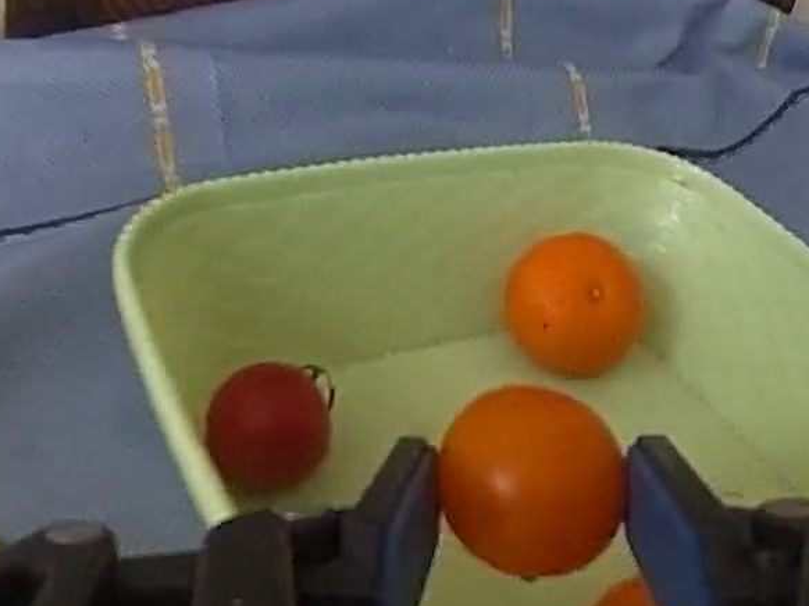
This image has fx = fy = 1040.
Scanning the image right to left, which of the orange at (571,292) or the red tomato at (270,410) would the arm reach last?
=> the red tomato
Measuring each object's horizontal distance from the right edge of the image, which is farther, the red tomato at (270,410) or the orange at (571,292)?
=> the red tomato
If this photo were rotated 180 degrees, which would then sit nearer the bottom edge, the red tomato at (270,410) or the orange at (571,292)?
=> the orange
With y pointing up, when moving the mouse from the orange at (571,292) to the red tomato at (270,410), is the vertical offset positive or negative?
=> negative
